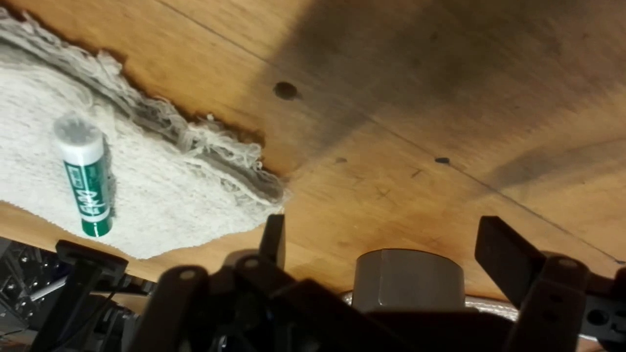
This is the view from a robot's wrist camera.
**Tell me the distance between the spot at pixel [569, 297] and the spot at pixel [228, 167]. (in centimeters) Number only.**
14

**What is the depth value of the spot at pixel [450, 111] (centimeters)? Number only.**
14

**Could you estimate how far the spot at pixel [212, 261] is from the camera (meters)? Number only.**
0.37

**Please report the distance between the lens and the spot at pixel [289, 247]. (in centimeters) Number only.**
29

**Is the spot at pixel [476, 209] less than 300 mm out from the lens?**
yes

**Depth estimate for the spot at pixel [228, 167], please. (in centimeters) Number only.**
18

